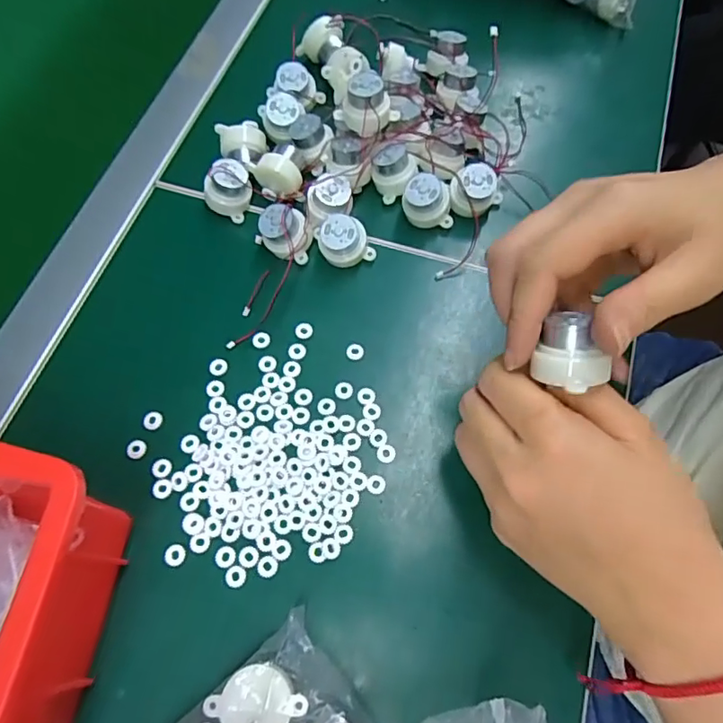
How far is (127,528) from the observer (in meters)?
0.28

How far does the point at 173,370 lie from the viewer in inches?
12.67

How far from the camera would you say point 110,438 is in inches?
11.97

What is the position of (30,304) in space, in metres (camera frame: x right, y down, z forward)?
(-0.218, -0.038, 0.344)

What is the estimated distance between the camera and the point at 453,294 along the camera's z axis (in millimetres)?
347

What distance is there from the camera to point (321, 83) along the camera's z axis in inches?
15.93

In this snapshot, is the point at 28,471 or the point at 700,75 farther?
the point at 700,75

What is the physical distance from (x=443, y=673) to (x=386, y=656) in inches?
1.14

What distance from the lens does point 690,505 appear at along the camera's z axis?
21.2 cm

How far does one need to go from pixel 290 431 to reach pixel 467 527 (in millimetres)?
113

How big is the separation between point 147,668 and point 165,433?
122 millimetres

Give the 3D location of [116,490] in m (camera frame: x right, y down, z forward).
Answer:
(-0.138, 0.073, 0.293)

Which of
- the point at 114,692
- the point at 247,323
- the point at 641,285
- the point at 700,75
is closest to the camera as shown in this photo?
the point at 641,285

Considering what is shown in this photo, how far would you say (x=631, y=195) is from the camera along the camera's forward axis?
209mm

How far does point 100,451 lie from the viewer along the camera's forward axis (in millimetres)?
301

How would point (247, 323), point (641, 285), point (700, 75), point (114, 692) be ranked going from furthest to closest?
point (700, 75), point (247, 323), point (114, 692), point (641, 285)

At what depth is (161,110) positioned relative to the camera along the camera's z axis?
41.7 cm

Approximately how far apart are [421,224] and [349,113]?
8.8 cm

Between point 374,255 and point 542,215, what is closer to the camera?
point 542,215

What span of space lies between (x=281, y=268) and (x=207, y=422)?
11.5 centimetres

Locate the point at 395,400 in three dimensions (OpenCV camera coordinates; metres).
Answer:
(0.021, 0.023, 0.316)

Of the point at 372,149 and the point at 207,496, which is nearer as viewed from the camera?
the point at 207,496

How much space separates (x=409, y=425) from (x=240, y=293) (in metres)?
0.14
